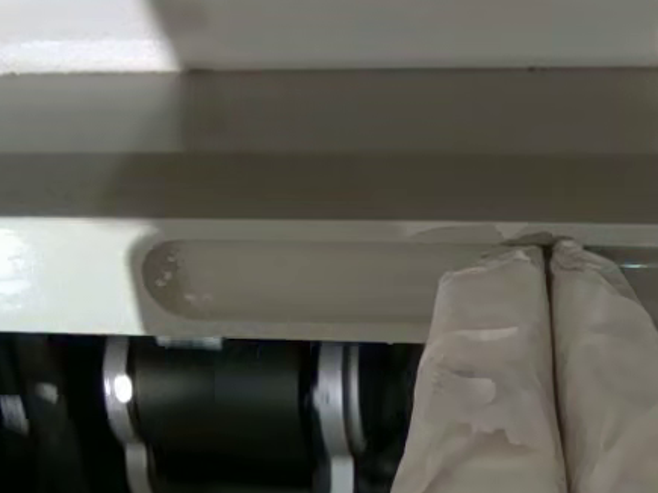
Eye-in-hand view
(1) Using depth, how far is the point at (211, 416) from the point at (356, 389) (millimeters)?
Solution: Roughly 99 millimetres
(2) How far away from the viewer does the point at (303, 422) sit (millimeters)?
Solution: Roughly 619 millimetres
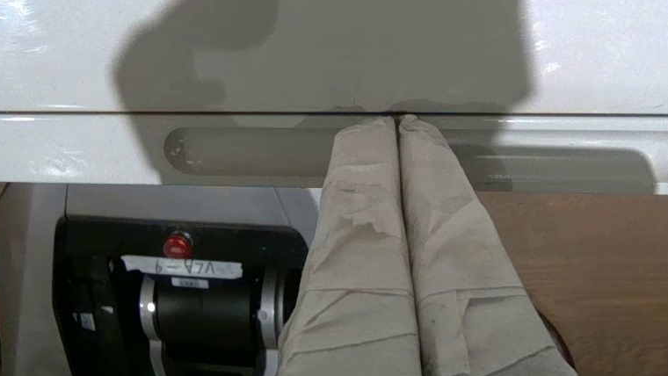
(3) Using depth, how far is the point at (632, 263) from the point at (569, 310) (millimeters)?
Solution: Roughly 118 millimetres
(4) How far away from the viewer does the point at (632, 263) sit (millimeters)?
Solution: Roughly 750 millimetres
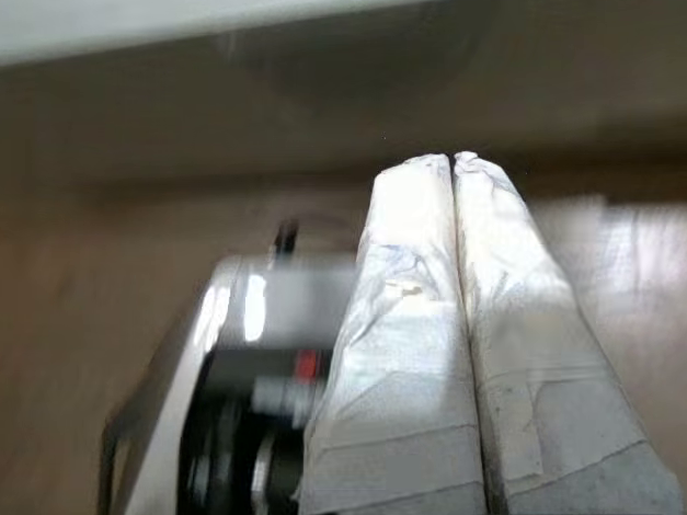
(5) Using depth, how far is the point at (180, 80) from the point at (34, 153) (millimeters)?
Solution: Roughly 345 millimetres
(6) How far away from the viewer does the point at (387, 103) sit (millimeters)?
Solution: Roughly 668 millimetres
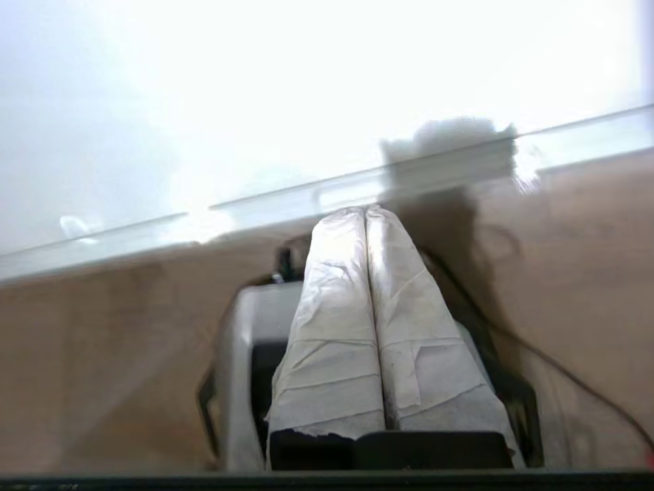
(7) Using depth, how far is the point at (511, 211) from the point at (107, 350) (millimeters)?
Solution: Roughly 1057 millimetres
(8) How far away from the viewer does the point at (107, 350) sit (millimeters)?
Solution: Roughly 1177 millimetres
